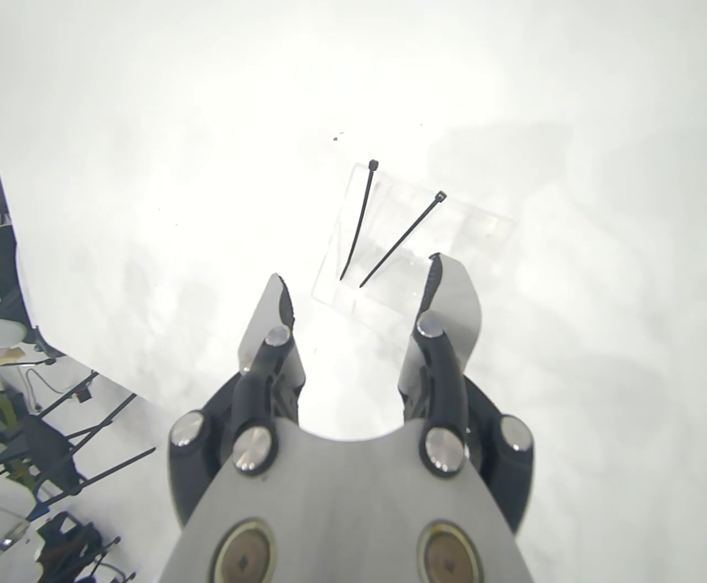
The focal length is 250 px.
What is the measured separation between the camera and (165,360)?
1.035 feet

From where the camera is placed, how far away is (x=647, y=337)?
143 mm

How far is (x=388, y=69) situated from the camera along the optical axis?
0.507 ft

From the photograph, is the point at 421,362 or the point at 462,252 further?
the point at 462,252

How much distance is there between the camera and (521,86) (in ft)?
0.432

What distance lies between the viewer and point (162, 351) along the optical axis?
31.4 centimetres

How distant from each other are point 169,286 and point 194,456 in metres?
0.291

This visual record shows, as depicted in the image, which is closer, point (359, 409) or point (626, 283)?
point (626, 283)

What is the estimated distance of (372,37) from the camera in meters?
0.153

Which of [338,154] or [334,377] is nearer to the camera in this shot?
[338,154]

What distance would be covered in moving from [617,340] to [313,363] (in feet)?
0.729

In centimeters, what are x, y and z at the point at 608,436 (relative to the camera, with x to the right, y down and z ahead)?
(15.8, 10.7, 16.1)

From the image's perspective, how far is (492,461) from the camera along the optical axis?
0.064 metres

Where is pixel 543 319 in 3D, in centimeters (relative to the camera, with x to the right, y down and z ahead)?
(11.3, 3.0, 15.9)

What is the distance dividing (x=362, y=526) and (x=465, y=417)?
0.034 m

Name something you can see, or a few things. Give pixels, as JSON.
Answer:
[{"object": "clear plate", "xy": [474, 231]}]

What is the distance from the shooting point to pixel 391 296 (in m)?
0.187

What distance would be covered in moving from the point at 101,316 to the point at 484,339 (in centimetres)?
48.4
